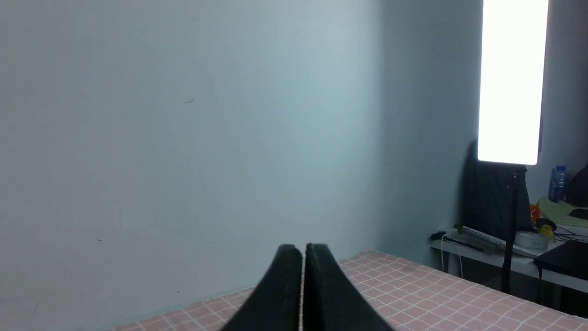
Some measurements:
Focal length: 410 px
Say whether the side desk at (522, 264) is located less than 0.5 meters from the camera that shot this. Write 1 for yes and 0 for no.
0

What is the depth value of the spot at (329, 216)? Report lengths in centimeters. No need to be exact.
99

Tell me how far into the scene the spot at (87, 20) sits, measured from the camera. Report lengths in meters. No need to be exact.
0.60

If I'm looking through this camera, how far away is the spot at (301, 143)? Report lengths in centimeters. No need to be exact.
90

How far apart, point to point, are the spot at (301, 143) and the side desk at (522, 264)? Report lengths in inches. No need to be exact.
25

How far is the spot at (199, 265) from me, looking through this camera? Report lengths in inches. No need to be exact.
30

